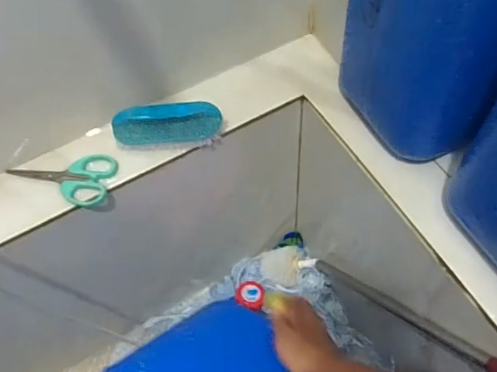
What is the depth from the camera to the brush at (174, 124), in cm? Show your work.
Edge pixels: (112, 129), (223, 119)
Physical size across the line of sight ≈ 12.8 cm
Size in the image = √((223 - 112)² + (129 - 119)²) = 111 px
Focal length ≈ 460 px
Depth = focal length · physical size / size in the image = 460 · 12.8 / 111 = 53.0 cm
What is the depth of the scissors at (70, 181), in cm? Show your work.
Edge pixels: (12, 175), (113, 158)
Physical size across the line of sight ≈ 11.5 cm
Size in the image = √((113 - 12)² + (175 - 158)²) = 102 px
Depth = focal length · physical size / size in the image = 460 · 11.5 / 102 = 51.9 cm
